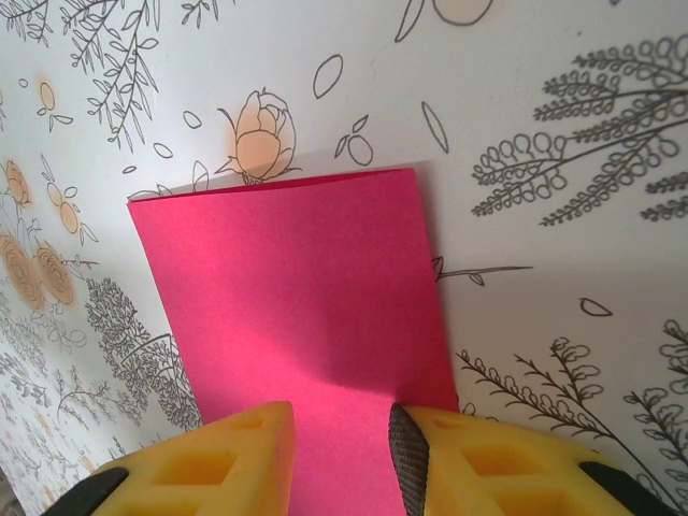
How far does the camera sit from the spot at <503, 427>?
about 0.074 m
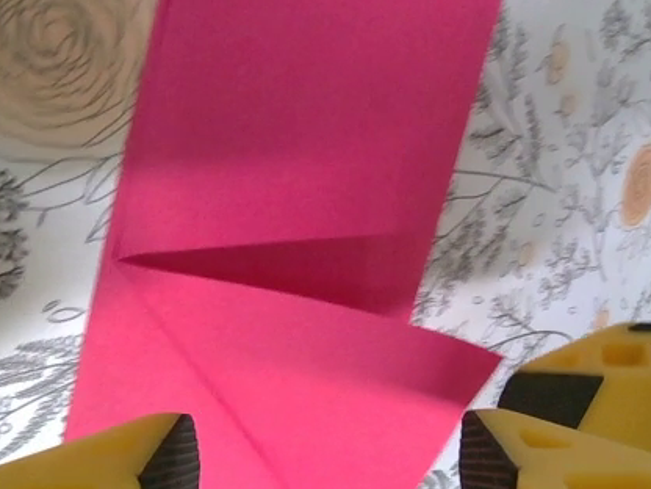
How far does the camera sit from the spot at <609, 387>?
about 0.148 m
